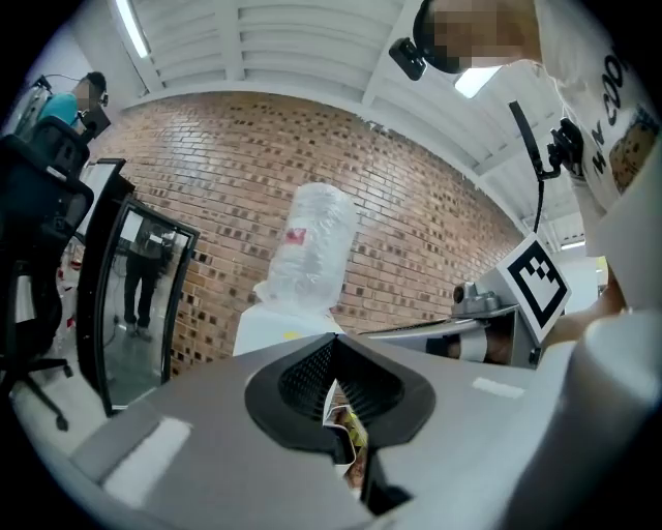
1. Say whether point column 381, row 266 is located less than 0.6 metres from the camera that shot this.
nope
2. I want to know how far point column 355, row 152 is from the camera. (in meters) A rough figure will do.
I'd estimate 0.98 metres.
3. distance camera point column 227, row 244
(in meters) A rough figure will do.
It's 0.73 metres away.
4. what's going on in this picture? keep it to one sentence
it's a fisheye view of an indoor workspace with a brick wall, a mirror, an office chair, something wrapped in clear plastic and a couple of people near the edges.
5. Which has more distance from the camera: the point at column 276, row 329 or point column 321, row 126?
Point column 321, row 126 lies farther out.
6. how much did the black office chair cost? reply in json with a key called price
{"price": "can't tell from the photo"}
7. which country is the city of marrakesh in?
morocco
